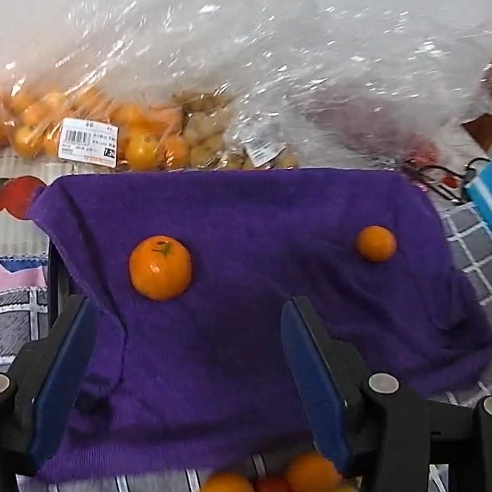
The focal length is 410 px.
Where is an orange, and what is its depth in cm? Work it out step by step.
Position in the image: (160, 265)
Edges: (160, 235), (160, 300)
Apparent size = 300 - 235 = 65 px
True size: about 4.4 cm
Distance = focal length * true size / apparent size = 410 * 4.4 / 65 = 27.8 cm
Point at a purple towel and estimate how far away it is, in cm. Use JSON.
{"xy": [189, 378], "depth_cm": 24.6}
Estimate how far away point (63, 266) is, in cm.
27.1
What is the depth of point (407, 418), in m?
0.06
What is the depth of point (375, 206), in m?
0.36
